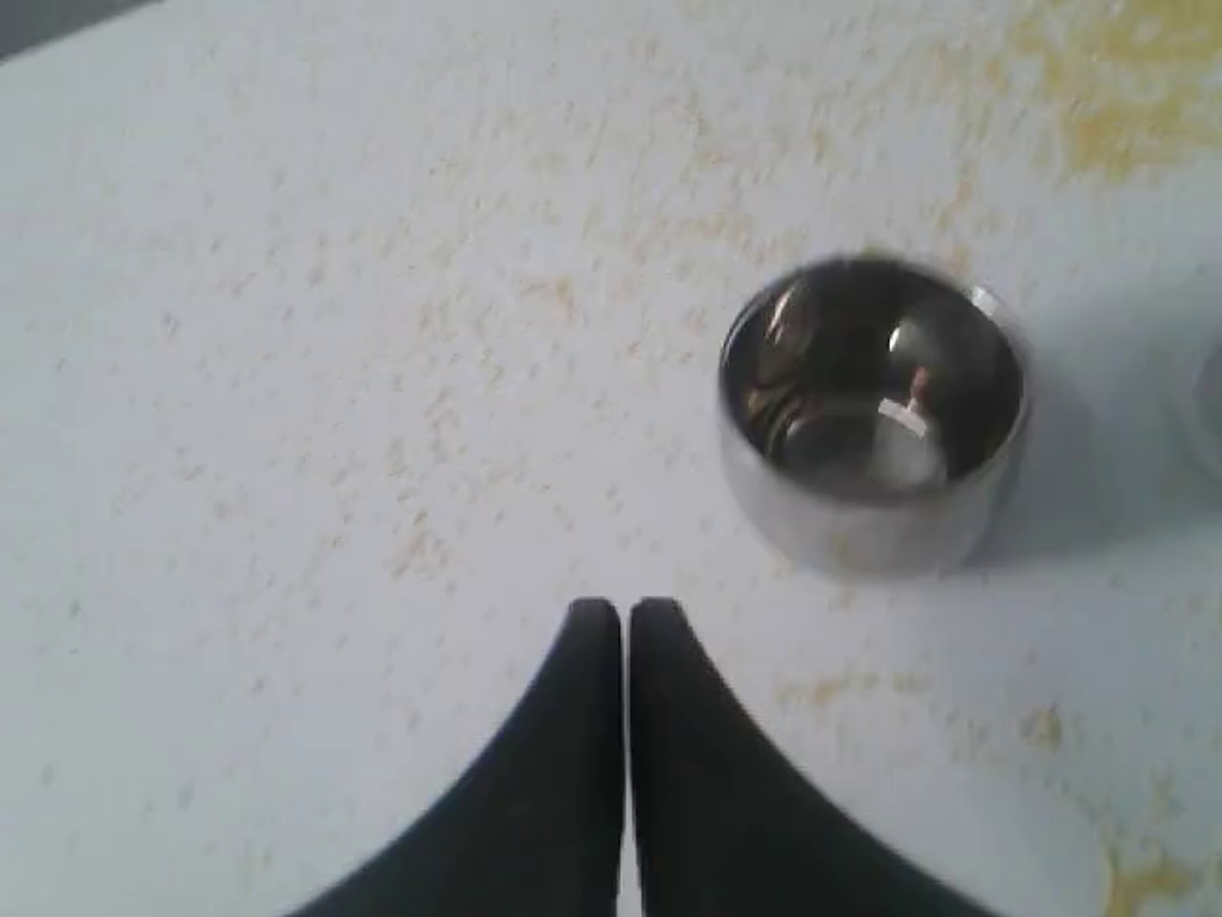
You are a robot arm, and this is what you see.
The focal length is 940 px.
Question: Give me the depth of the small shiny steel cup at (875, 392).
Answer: 25.7 cm

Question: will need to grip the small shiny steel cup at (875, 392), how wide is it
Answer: 6.4 cm

